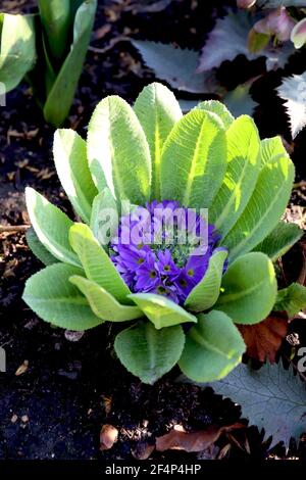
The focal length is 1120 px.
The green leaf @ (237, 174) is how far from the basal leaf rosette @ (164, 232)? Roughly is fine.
Approximately 5 cm.
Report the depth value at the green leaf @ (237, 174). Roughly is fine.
That's 62 cm.
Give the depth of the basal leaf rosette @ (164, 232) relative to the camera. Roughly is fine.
It's roughly 62 cm from the lens.
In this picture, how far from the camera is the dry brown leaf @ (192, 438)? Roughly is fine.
It's about 62 cm away.
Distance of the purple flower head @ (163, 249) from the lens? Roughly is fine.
61 cm, roughly.
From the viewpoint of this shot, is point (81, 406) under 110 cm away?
yes
